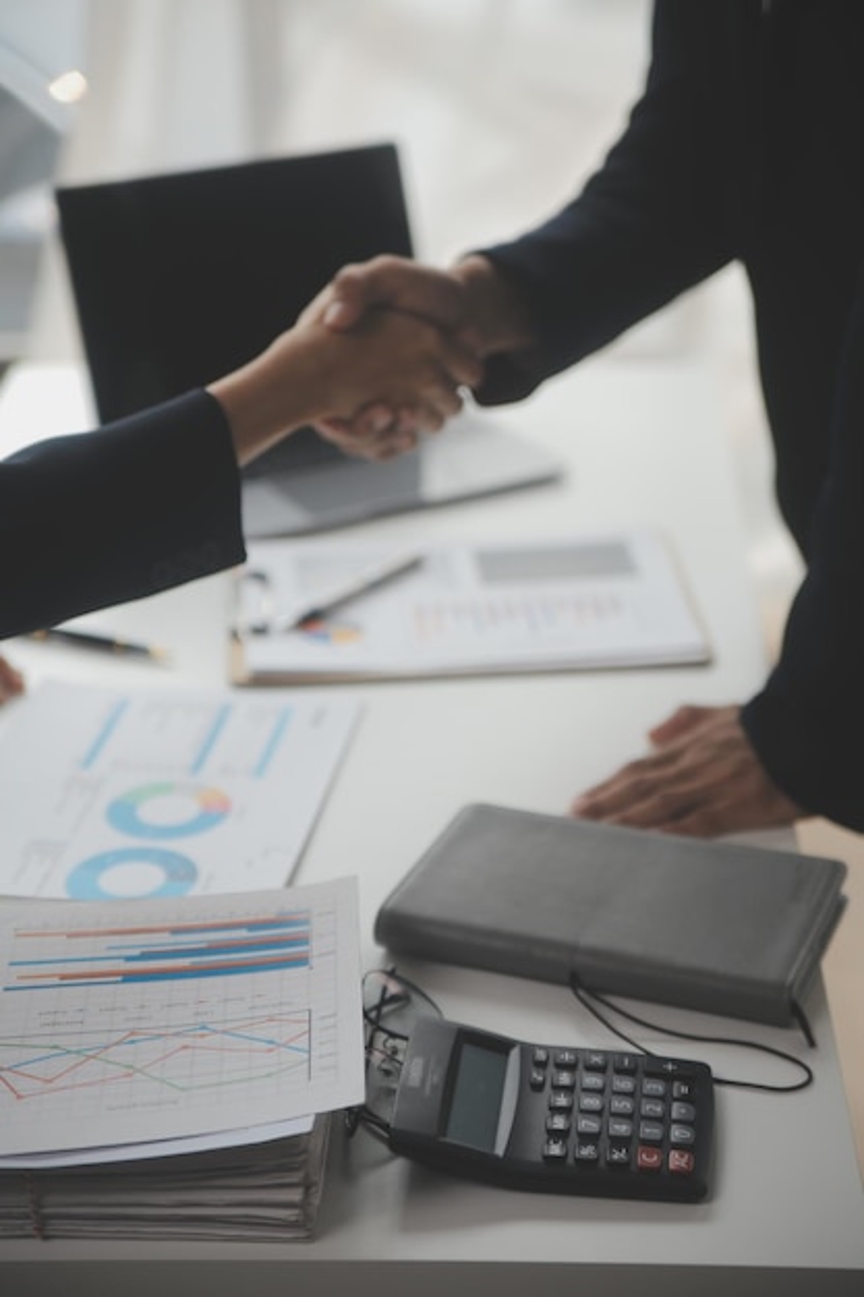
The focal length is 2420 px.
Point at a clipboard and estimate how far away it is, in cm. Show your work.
Position in the image: (465, 610)
Endpoints: (237, 618), (693, 601)
Apparent size = √((693 − 237)² + (618 − 601)²) = 456 px
Actual size ≈ 28.5 cm
Depth = focal length × actual size ÷ apparent size = 2420 × 28.5 ÷ 456 = 151.2 cm
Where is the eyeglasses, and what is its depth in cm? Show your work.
Position in the image: (386, 1043)
Endpoints: (371, 1132), (394, 968)
Apparent size = √((394 − 371)² + (1132 − 968)²) = 166 px
Actual size ≈ 7.9 cm
Depth = focal length × actual size ÷ apparent size = 2420 × 7.9 ÷ 166 = 115.2 cm
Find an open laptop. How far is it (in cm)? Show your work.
Position in the image: (239, 297)
Endpoints: (77, 185), (475, 496)
Apparent size = √((475 − 77)² + (496 − 185)²) = 505 px
Actual size ≈ 35.3 cm
Depth = focal length × actual size ÷ apparent size = 2420 × 35.3 ÷ 505 = 169.2 cm
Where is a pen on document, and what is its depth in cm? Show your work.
Position in the image: (351, 589)
Endpoints: (274, 628), (421, 554)
Apparent size = √((421 − 274)² + (628 − 554)²) = 165 px
Actual size ≈ 10.5 cm
Depth = focal length × actual size ÷ apparent size = 2420 × 10.5 ÷ 165 = 154.0 cm
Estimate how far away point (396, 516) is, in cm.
166.6
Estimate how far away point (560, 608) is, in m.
1.520
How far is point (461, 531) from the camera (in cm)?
163.9
